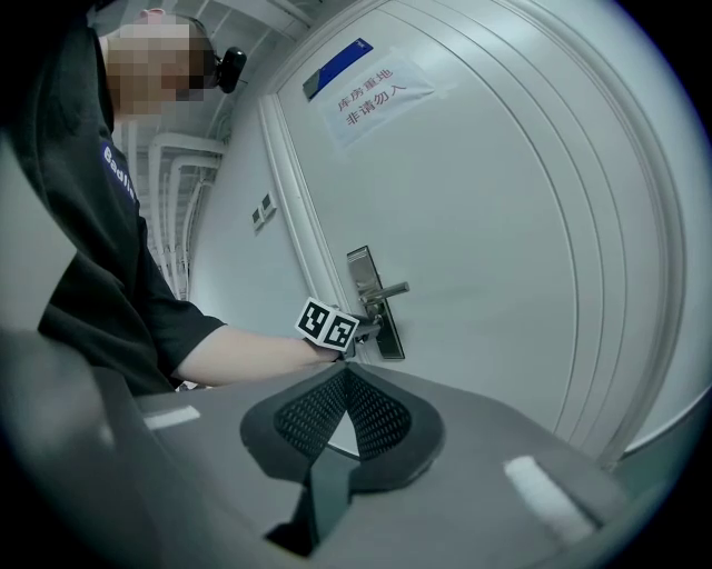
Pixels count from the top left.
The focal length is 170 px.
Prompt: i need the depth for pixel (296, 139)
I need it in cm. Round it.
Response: 49 centimetres

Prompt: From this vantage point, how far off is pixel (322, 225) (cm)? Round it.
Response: 50 centimetres

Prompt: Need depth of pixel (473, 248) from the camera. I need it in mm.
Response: 300 millimetres

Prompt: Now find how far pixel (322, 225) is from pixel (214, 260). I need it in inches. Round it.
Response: 52 inches

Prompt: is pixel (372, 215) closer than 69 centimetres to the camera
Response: yes

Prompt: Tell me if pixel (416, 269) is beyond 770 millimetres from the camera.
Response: no

